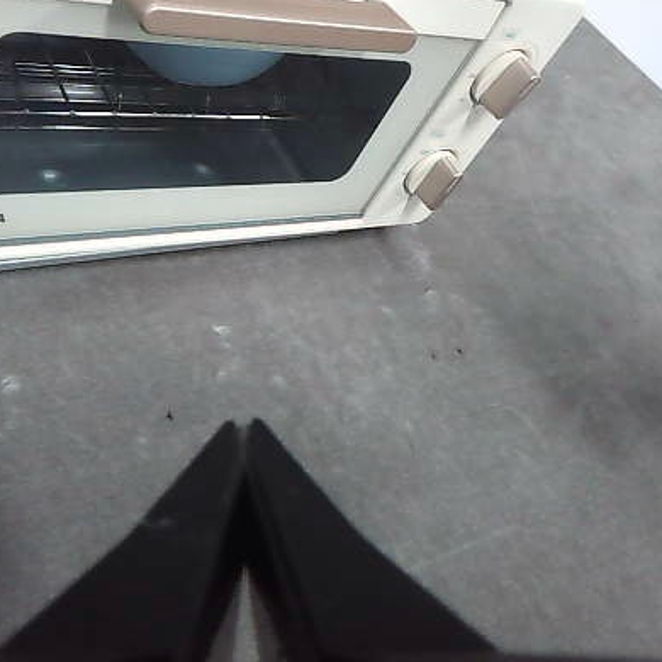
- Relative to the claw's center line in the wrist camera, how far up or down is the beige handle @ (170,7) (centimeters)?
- 5.8 cm up
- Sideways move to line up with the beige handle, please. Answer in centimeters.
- 2.8 cm to the left
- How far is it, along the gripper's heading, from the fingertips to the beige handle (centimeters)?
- approximately 18.4 cm
